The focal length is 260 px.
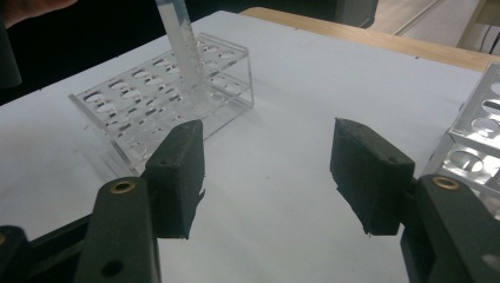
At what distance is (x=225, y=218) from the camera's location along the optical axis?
0.207 metres

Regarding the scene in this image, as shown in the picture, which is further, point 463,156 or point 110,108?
point 110,108

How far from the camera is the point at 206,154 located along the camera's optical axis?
26.1 cm

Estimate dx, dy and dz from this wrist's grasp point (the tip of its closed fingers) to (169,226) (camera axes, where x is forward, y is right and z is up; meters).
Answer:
(-0.035, -0.033, -0.019)

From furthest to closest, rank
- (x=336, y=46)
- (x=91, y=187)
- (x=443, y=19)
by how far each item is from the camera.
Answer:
1. (x=443, y=19)
2. (x=336, y=46)
3. (x=91, y=187)

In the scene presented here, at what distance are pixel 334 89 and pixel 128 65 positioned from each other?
0.324 metres

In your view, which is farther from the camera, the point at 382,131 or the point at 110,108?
the point at 382,131

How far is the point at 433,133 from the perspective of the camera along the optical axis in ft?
0.819

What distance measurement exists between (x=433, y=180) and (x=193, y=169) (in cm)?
7.2

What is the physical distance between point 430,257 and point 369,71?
0.319 meters

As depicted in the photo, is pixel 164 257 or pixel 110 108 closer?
pixel 164 257

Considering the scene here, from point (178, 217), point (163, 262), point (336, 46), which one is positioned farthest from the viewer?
point (336, 46)

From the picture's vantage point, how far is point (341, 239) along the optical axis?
187 millimetres

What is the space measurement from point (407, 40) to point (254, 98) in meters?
0.303

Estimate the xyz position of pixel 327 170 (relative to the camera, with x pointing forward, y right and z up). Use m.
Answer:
(0.231, 0.070, -0.026)

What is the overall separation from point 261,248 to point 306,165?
0.087 meters

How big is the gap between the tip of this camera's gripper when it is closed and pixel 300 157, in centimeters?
13.9

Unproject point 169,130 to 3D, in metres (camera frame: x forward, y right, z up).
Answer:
(0.238, -0.075, 0.010)

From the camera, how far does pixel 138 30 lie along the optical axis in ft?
2.056

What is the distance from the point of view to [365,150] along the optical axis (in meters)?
0.083

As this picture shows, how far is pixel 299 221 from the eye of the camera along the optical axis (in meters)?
0.200

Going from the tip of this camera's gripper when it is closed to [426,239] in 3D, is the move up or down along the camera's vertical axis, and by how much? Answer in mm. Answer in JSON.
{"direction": "down", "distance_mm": 19}

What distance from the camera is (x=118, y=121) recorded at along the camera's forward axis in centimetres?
20.2

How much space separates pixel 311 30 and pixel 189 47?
39.2 centimetres

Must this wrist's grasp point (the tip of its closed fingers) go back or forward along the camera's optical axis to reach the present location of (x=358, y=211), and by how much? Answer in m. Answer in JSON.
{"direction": "back", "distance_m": 0.025}

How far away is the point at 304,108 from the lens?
295 millimetres

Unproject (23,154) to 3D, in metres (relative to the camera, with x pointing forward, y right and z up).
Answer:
(0.286, -0.255, -0.015)
